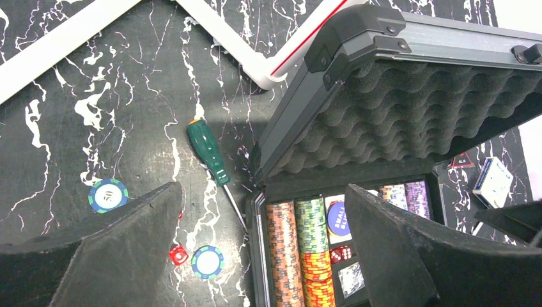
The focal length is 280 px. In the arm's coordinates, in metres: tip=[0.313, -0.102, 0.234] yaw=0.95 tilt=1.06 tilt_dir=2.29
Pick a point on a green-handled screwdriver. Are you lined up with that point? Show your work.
Green-handled screwdriver: pixel (200, 133)
Spot straight below the gripper: (197, 192)
Gap right in the image: about -0.003 m
Gap up in the image: about 0.071 m
Image right, in the arm's axes = (cos(yaw), sin(yaw)) = (cos(0.95), sin(0.95)) = (0.582, 0.813)
Image up, in the arm's axes = (-sin(yaw), cos(yaw)) = (-0.813, 0.582)
Move = gap right * image right + gap up * image up = -0.003 * (0.582, 0.813) + 0.071 * (-0.813, 0.582) = (-0.059, 0.039) m
Goal = tip + move = (0.313, -0.102) + (-0.059, 0.039) = (0.254, -0.063) m
Length of the move = sqrt((-0.059)^2 + 0.039^2) = 0.071 m
Lined up (within 0.02 m)? 0.071 >= 0.02, so no
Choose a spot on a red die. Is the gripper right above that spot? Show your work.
Red die: pixel (178, 252)
Spot straight below the gripper: (197, 192)
Gap right in the image: about -0.020 m
Gap up in the image: about -0.071 m
Image right, in the arm's axes = (cos(yaw), sin(yaw)) = (cos(0.95), sin(0.95)) = (0.582, 0.813)
Image up, in the arm's axes = (-sin(yaw), cos(yaw)) = (-0.813, 0.582)
Move = gap right * image right + gap up * image up = -0.020 * (0.582, 0.813) + (-0.071) * (-0.813, 0.582) = (0.046, -0.058) m
Goal = tip + move = (0.313, -0.102) + (0.046, -0.058) = (0.359, -0.160) m
Length of the move = sqrt(0.046^2 + (-0.058)^2) = 0.074 m
Lined up (within 0.02 m)? 0.074 >= 0.02, so no
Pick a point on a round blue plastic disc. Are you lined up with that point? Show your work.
Round blue plastic disc: pixel (108, 194)
Spot straight below the gripper: (197, 192)
Gap right in the image: about -0.100 m
Gap up in the image: about -0.004 m
Image right, in the arm's axes = (cos(yaw), sin(yaw)) = (cos(0.95), sin(0.95)) = (0.582, 0.813)
Image up, in the arm's axes = (-sin(yaw), cos(yaw)) = (-0.813, 0.582)
Move = gap right * image right + gap up * image up = -0.100 * (0.582, 0.813) + (-0.004) * (-0.813, 0.582) = (-0.055, -0.084) m
Goal = tip + move = (0.313, -0.102) + (-0.055, -0.084) = (0.258, -0.186) m
Length of the move = sqrt((-0.055)^2 + (-0.084)^2) = 0.100 m
Lined up (within 0.02 m)? 0.100 >= 0.02, so no
